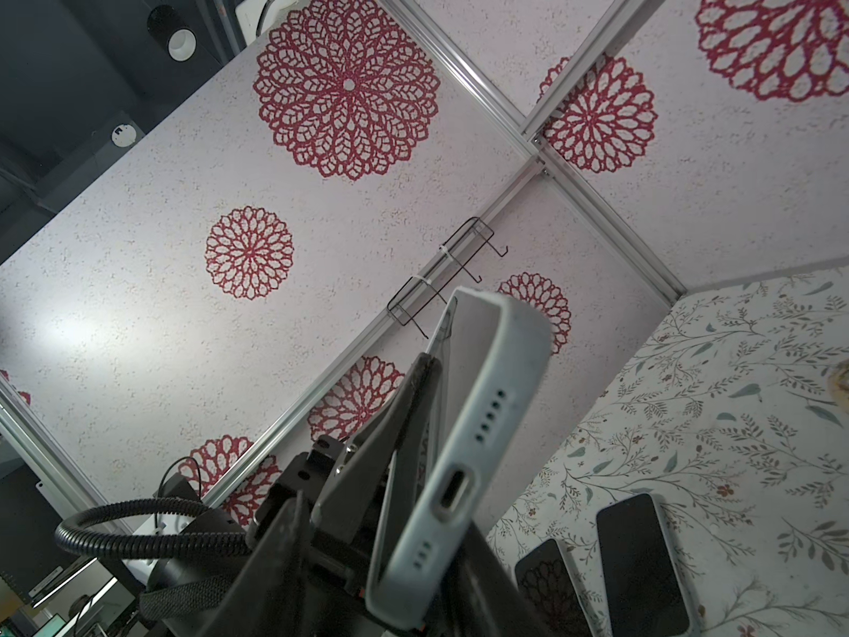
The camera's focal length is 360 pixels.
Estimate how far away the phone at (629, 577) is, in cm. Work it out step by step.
Real size ≈ 6.9 cm
Edges: (604, 586), (675, 564)
Size in the image = sqrt((675 - 604)^2 + (586 - 564)^2) = 74 px
Depth = focal length * real size / size in the image = 360 * 6.9 / 74 = 33.6 cm
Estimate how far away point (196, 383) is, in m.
0.661
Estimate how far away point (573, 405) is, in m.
0.702
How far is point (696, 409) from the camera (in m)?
0.461
